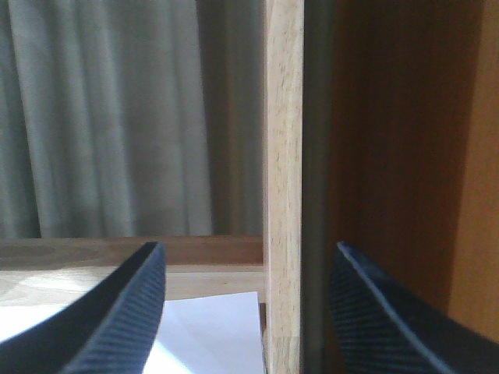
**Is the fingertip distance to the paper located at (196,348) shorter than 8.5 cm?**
nope

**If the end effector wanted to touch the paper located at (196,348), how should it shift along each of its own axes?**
left by 3.9 cm, down by 16.1 cm and forward by 12.8 cm

